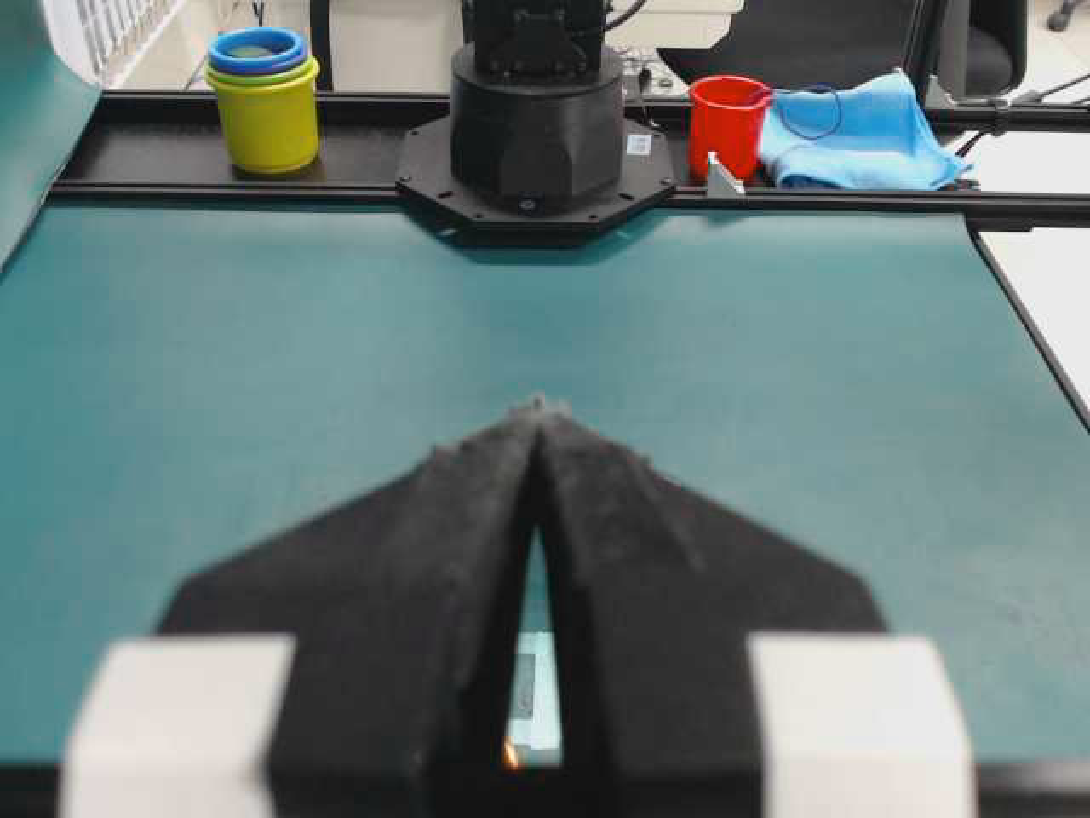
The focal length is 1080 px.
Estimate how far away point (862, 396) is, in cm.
63.6
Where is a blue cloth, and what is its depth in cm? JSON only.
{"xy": [857, 132], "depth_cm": 95.8}
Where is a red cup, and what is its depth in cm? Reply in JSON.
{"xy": [728, 123], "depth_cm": 87.4}
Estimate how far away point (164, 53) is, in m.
1.309
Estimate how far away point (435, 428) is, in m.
0.600
